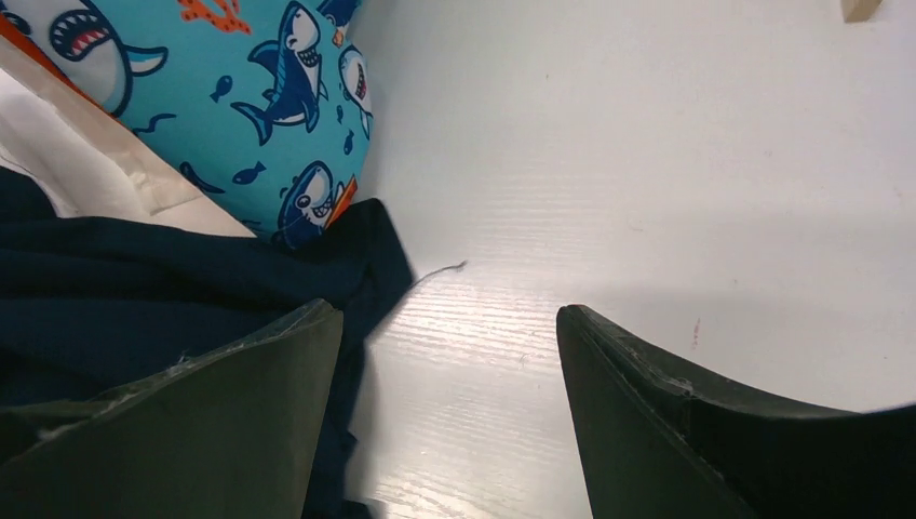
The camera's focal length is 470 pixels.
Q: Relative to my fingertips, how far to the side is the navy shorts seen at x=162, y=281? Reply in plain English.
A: Should be 18.1 centimeters to the left.
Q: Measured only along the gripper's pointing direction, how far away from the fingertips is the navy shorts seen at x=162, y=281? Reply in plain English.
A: 9.2 centimeters along the approach axis.
